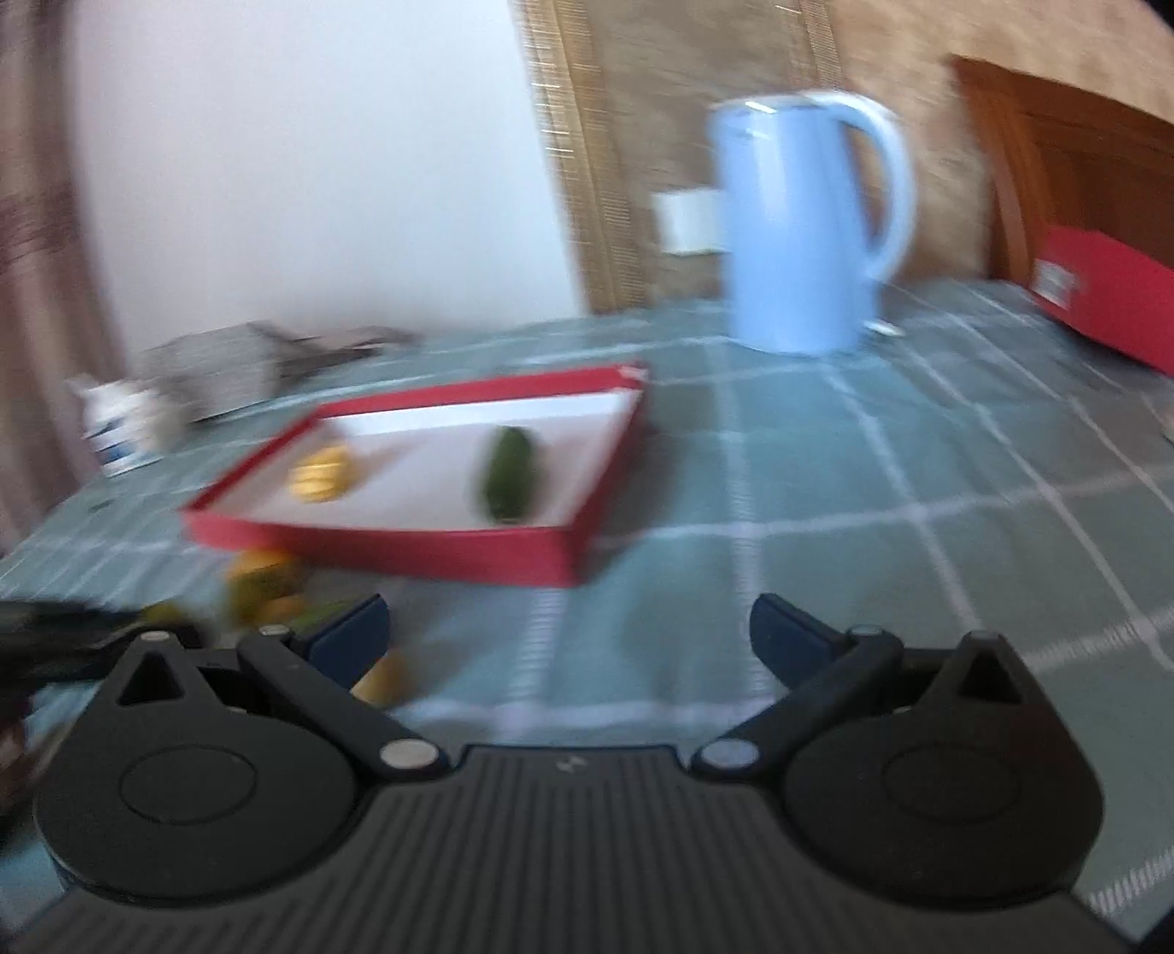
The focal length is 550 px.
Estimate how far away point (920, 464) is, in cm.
26.2
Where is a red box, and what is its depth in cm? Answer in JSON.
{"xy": [401, 541], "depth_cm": 25.6}
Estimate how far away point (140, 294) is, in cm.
98.1
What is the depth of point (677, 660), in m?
0.194
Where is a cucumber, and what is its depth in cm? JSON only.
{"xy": [511, 475], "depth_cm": 29.4}
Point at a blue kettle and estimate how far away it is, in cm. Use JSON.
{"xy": [805, 266], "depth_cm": 41.6}
